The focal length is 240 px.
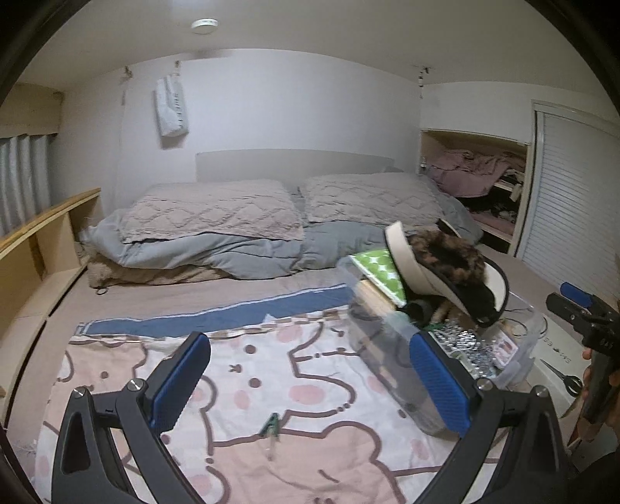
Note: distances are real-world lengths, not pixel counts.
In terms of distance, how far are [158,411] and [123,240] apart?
2.453ft

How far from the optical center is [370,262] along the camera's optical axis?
44.2 cm

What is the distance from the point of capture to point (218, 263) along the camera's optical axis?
68.0 centimetres

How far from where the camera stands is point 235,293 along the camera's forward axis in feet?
2.147

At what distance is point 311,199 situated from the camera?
932 mm

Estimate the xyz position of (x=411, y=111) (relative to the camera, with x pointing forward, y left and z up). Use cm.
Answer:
(121.5, -66.9, 100.8)

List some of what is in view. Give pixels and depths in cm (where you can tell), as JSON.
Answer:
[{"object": "white box", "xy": [554, 345]}, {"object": "pink cartoon blanket", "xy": [291, 407], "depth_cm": 35.9}, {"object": "bed", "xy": [271, 233], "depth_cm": 74.5}, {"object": "clear plastic bin", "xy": [391, 372]}]

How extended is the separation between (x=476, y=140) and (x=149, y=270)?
62.25 inches

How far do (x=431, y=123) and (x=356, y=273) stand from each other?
128.6cm

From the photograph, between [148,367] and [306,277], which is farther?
[306,277]

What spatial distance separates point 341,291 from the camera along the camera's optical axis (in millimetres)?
680

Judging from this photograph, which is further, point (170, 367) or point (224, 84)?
point (224, 84)

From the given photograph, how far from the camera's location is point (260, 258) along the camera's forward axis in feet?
2.370

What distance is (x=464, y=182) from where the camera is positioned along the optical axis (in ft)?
3.426

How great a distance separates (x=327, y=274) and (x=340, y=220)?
0.780ft

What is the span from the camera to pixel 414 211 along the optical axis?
1.036m

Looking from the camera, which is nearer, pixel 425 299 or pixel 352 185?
pixel 425 299

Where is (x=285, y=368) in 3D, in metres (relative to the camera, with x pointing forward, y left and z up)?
(0.439, 0.046, -0.199)
